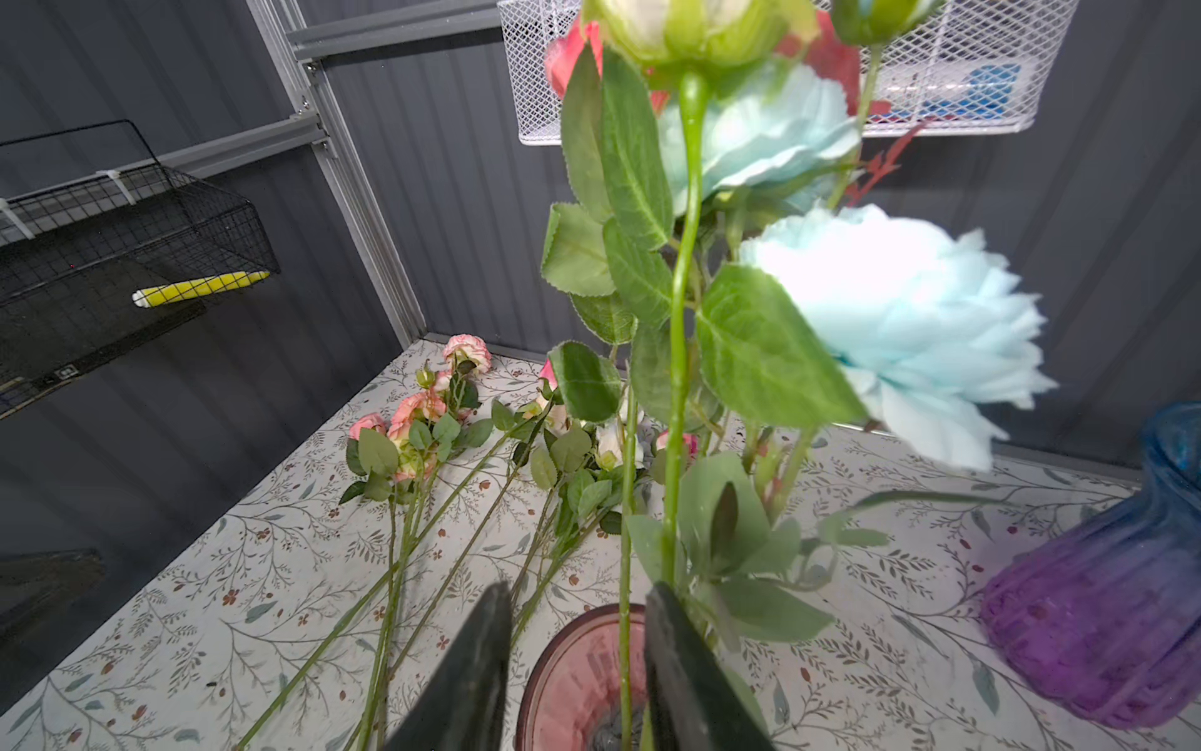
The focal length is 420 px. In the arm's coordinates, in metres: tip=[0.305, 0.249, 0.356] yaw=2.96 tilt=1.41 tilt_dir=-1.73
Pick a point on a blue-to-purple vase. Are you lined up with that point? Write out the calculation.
Blue-to-purple vase: at (1057, 608)
Going straight down, the gripper lands: below the image
Offset right in the image ≈ 0.318 m
Offset up in the image ≈ 0.101 m
Image right, in the arm's axes = (cos(yaw), sin(yaw)) = (cos(2.96), sin(2.96)) = (-0.984, 0.181)
Image up, in the arm's axes = (-sin(yaw), cos(yaw)) = (-0.181, -0.984)
Move = offset right × image right + offset up × image up = 0.318 × (-0.984, 0.181) + 0.101 × (-0.181, -0.984) = (-0.331, -0.042) m
New position = tip + move = (0.305, 0.249) + (-0.331, -0.042) = (-0.026, 0.207) m
Length of the move = √((-0.331)² + (-0.042)²) = 0.334 m
Lined up (within 0.02 m)? 0.334 ≥ 0.02, so no
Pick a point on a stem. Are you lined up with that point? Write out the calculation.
Stem: at (694, 87)
Going straight down, the gripper lands: below the image
Offset right in the image ≈ 0.044 m
Offset up in the image ≈ 0.083 m
Image right, in the arm's axes = (cos(yaw), sin(yaw)) = (cos(2.96), sin(2.96)) = (-0.984, 0.181)
Image up, in the arm's axes = (-sin(yaw), cos(yaw)) = (-0.181, -0.984)
Move = offset right × image right + offset up × image up = 0.044 × (-0.984, 0.181) + 0.083 × (-0.181, -0.984) = (-0.058, -0.074) m
New position = tip + move = (0.305, 0.249) + (-0.058, -0.074) = (0.247, 0.175) m
Length of the move = √((-0.058)² + (-0.074)²) = 0.094 m
Lined up (within 0.02 m)? 0.094 ≥ 0.02, so no
